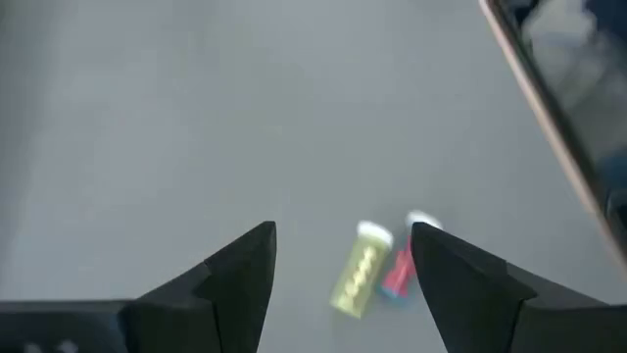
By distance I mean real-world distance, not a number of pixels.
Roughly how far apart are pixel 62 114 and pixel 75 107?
13 mm

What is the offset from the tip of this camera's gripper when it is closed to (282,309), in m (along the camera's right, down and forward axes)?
(-0.035, 0.077, 0.124)

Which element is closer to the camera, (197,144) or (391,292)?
(391,292)

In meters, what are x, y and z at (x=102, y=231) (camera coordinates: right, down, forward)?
(-0.169, 0.041, 0.248)

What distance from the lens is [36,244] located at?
0.242 m

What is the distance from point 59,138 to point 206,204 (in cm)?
14.7

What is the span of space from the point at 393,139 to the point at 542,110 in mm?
161

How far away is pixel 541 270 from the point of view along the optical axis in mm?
255

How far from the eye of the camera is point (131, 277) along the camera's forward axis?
0.236 m

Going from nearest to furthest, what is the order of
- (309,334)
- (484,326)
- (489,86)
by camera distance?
1. (484,326)
2. (309,334)
3. (489,86)

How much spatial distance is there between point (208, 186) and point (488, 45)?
32.9 cm

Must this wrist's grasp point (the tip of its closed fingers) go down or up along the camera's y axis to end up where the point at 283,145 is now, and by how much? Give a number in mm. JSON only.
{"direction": "up", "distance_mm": 49}

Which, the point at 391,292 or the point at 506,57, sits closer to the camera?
the point at 391,292

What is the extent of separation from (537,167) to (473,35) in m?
0.162

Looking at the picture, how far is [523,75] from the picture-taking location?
32.9 centimetres

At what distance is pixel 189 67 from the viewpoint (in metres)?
0.311

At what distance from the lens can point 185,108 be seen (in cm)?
29.3

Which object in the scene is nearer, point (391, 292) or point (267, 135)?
point (391, 292)

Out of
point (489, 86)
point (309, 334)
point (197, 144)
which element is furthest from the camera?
point (489, 86)

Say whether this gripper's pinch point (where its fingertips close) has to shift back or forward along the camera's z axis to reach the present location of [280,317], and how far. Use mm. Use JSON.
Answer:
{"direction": "forward", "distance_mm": 122}

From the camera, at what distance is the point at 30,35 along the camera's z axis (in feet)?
1.039

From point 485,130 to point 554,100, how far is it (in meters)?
0.085

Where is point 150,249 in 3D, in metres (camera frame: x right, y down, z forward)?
(-0.129, 0.055, 0.245)

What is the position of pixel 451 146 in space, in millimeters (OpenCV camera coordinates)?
(125, -30, 294)

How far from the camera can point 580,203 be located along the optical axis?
10.98 inches

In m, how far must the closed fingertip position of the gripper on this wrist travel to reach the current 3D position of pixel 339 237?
0.150

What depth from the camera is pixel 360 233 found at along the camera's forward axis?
258mm
